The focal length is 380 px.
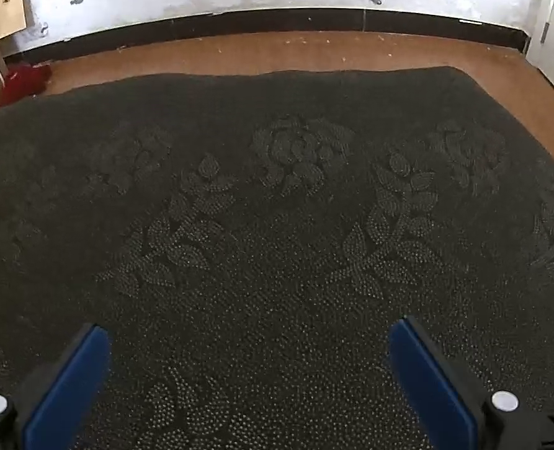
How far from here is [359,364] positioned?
213 millimetres

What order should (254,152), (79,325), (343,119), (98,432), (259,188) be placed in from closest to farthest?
1. (98,432)
2. (79,325)
3. (259,188)
4. (254,152)
5. (343,119)

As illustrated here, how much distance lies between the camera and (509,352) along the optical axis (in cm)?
20.8

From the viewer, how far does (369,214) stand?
0.282 metres

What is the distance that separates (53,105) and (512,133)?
0.541 meters

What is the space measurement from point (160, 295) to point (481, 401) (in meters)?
0.215

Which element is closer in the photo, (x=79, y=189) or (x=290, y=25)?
(x=79, y=189)

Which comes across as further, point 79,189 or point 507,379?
point 79,189

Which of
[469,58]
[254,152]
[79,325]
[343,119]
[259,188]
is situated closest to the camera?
[79,325]

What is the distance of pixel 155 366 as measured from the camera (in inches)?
8.48

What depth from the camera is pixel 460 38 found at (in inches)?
55.18

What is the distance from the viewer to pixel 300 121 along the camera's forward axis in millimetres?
353

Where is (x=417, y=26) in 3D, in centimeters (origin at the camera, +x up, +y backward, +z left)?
(83.8, -138.3, -61.1)

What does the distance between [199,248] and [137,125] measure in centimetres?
17.5

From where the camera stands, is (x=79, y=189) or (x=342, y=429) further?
(x=79, y=189)

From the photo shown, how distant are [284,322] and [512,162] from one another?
0.266 metres

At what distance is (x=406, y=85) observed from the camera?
0.394 metres

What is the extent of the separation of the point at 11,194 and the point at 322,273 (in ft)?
1.004

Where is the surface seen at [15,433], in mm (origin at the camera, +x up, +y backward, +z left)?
(-45, -58, 55)

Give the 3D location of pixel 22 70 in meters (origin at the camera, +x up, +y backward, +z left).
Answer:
(0.656, -1.245, 1.066)

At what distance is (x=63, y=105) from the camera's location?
0.403 m

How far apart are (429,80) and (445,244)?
0.238 metres

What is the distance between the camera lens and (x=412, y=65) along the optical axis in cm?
126.4
